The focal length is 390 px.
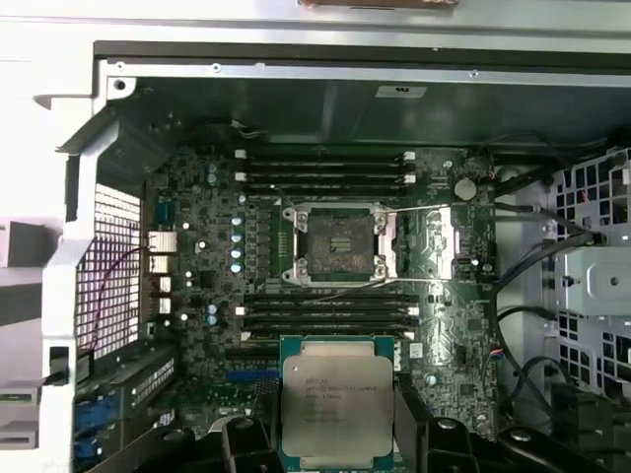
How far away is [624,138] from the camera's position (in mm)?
320

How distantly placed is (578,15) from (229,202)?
39.9cm

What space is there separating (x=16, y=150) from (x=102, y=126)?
22.6 centimetres

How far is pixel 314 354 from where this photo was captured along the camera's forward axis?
15.2cm

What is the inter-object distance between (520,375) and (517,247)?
0.118 m

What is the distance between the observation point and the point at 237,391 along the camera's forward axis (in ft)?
1.047

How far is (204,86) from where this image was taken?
0.219m

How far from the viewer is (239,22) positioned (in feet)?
1.252

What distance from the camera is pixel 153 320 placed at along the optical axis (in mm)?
328

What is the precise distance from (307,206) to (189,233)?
0.107 m

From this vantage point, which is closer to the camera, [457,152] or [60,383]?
[60,383]

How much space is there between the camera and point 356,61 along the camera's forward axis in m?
0.207

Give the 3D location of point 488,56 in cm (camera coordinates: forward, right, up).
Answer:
(20.9, 9.4, 9.9)

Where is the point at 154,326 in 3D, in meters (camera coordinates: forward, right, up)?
(0.319, -0.130, -0.071)

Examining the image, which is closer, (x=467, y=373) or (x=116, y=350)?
(x=116, y=350)

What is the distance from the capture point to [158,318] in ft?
1.092

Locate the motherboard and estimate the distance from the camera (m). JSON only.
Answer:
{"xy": [444, 325], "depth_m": 0.352}

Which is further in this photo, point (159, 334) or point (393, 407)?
point (159, 334)
